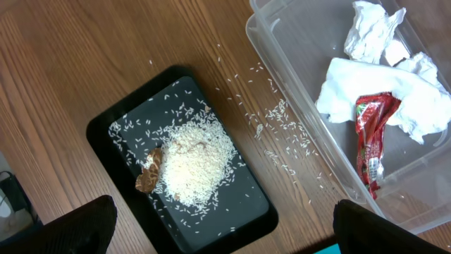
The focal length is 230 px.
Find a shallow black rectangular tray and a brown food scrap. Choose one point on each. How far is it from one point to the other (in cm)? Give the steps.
Shallow black rectangular tray: at (242, 204), depth ~ 35.9 cm
Brown food scrap: at (150, 173), depth ~ 34.9 cm
Gap across the image ~ 15.1 cm
Depth gap = 35.9 - 34.9 = 1.0 cm
Distance = sqrt(gap across the image**2 + depth gap**2) = sqrt(15.1**2 + 1.0**2) = 15.1 cm
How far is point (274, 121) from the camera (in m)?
0.347
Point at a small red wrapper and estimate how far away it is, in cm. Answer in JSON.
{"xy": [372, 134], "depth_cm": 29.5}
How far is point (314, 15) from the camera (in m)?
0.329
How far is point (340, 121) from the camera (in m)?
0.324
